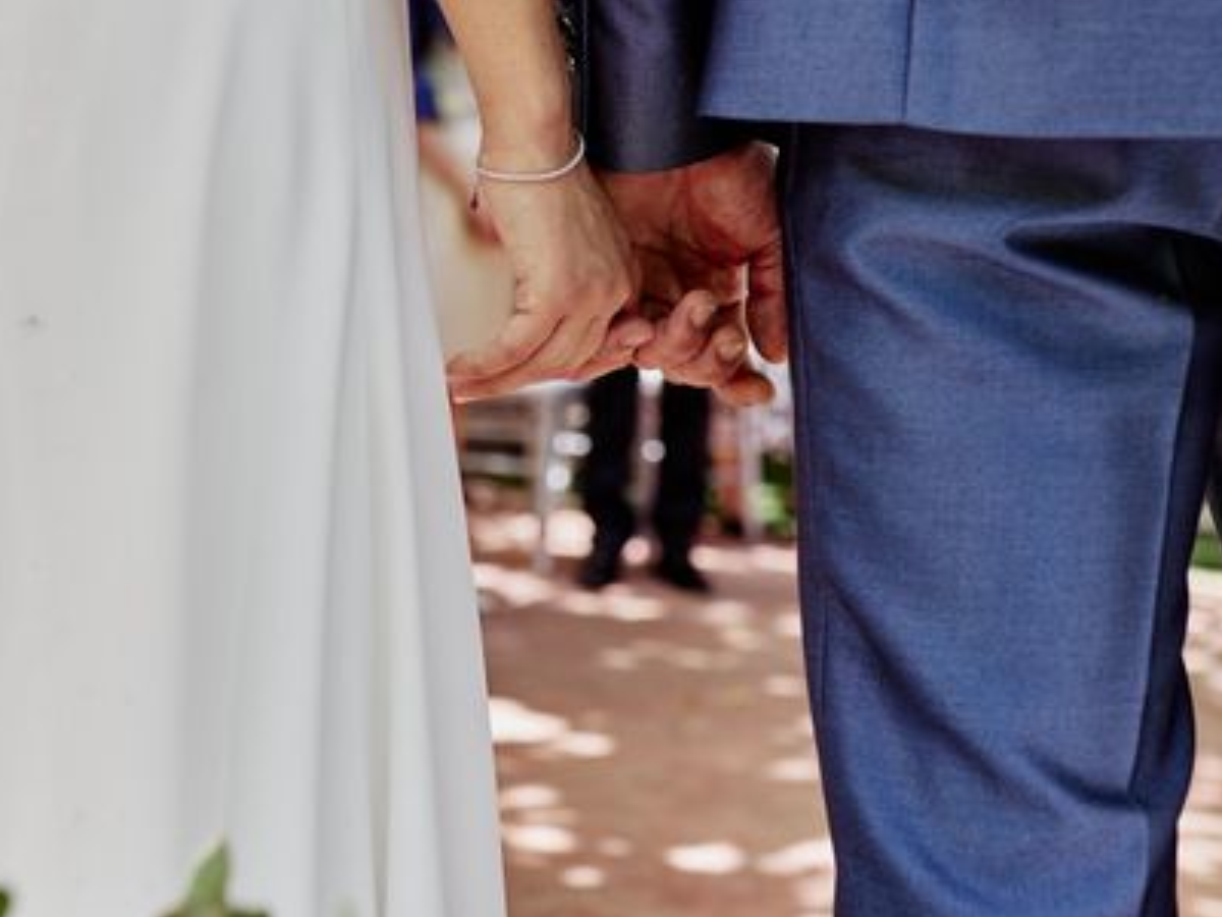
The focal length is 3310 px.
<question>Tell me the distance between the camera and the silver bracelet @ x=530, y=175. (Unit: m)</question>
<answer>Around 1.62 metres.</answer>
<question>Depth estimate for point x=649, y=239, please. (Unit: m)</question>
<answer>I'd say 1.73 metres.</answer>
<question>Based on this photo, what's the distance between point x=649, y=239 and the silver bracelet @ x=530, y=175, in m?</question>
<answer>Around 0.13 metres.</answer>
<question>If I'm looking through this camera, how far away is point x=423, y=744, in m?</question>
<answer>I'd say 1.52 metres.</answer>
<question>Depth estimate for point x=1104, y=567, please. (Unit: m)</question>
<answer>Somewhere near 1.48 metres.</answer>
